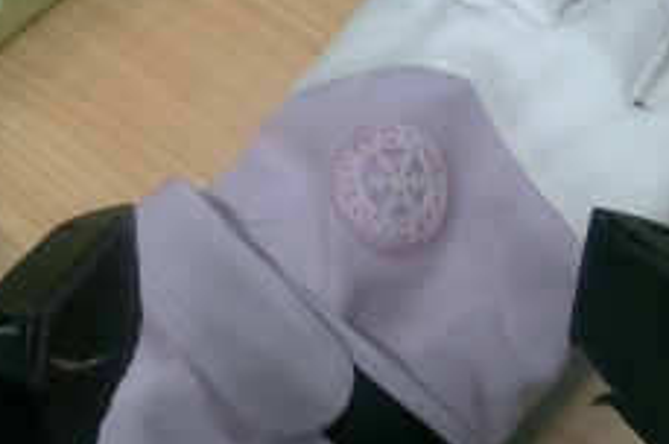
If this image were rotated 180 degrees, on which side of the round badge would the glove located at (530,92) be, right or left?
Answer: Left.
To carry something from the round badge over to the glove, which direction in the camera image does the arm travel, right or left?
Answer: Right.
